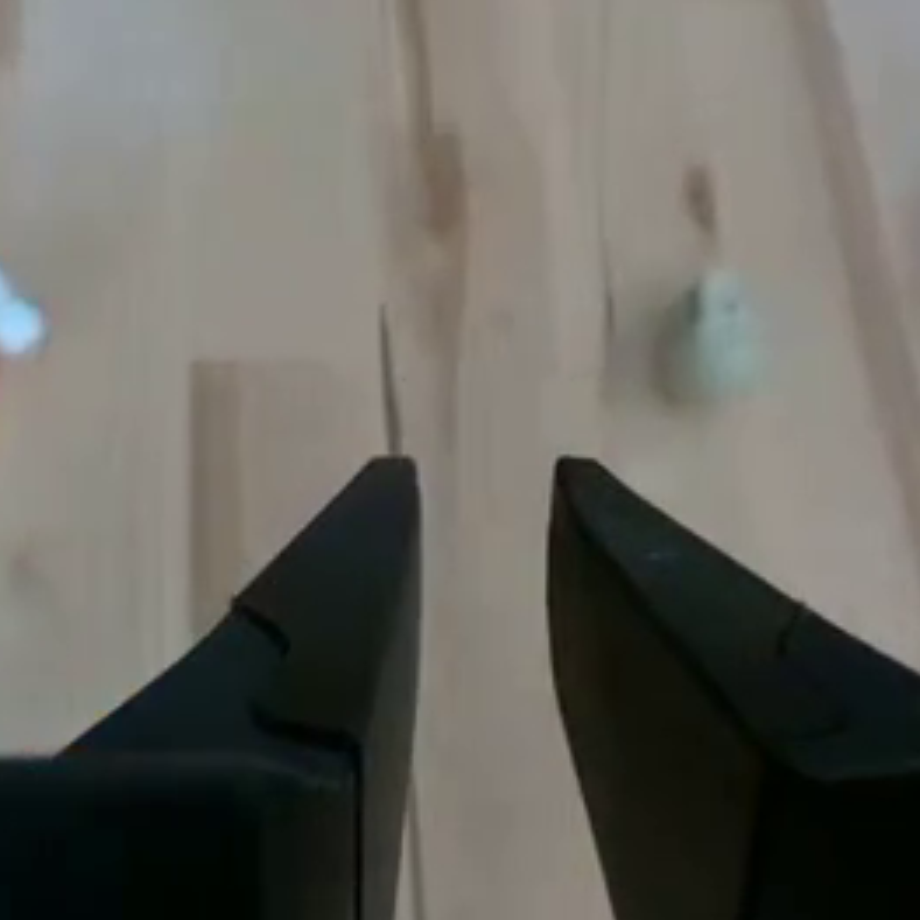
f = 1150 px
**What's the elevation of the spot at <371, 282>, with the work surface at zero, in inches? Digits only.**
0.0

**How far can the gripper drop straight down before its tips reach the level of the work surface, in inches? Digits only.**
5.5

